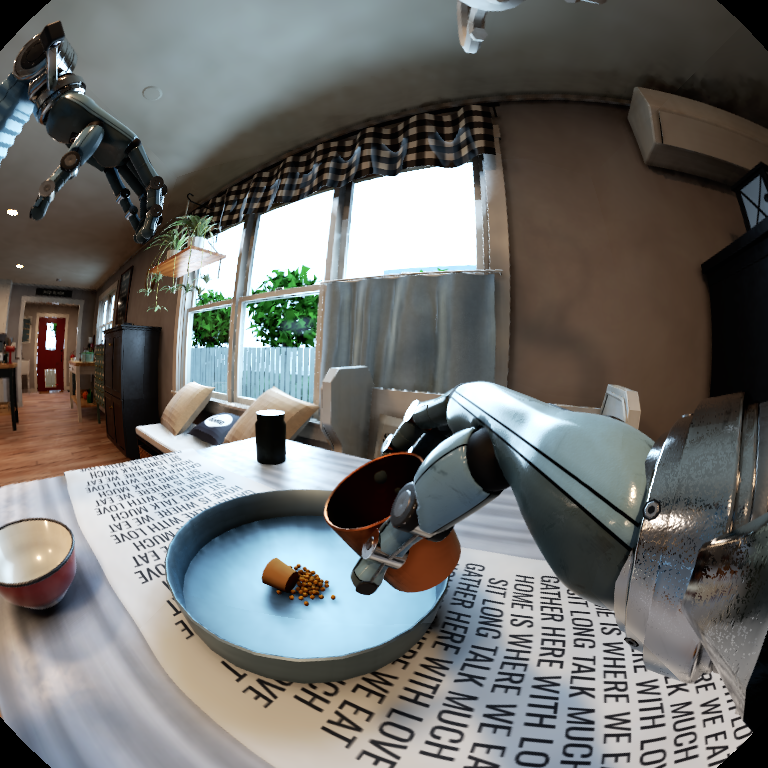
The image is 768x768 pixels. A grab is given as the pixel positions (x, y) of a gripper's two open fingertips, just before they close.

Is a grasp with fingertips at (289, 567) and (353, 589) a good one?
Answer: No

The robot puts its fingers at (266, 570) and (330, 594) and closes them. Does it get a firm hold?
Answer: Yes

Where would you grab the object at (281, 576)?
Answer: [[276, 595], [299, 566]]

